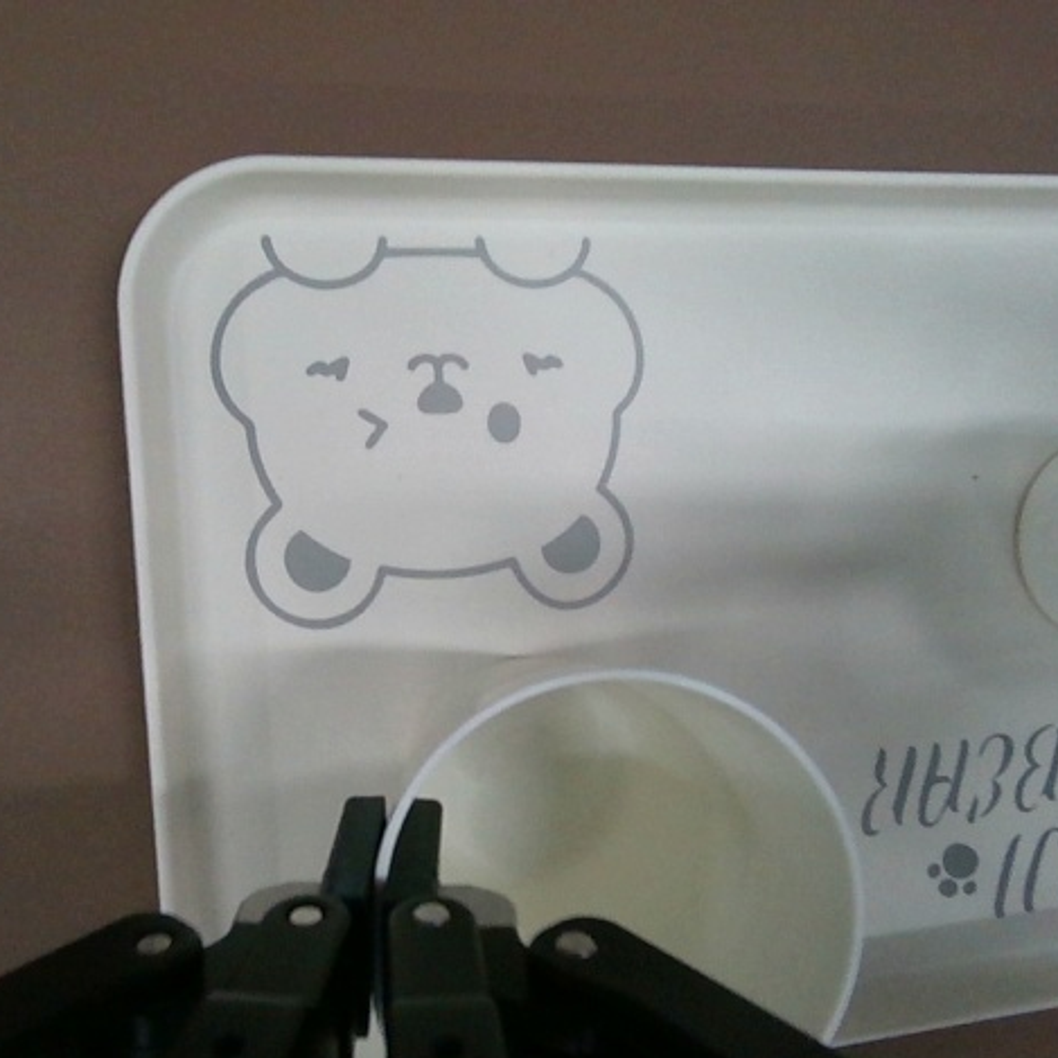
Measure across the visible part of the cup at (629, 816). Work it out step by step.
Real size ≈ 9.5 cm
Opposite edges: (436, 751), (859, 894)
Size in the image = √((859 - 436)² + (894 - 751)²) = 447 px
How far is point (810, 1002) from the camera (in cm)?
15.2
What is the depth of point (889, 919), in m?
0.235
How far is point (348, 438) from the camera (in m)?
0.203
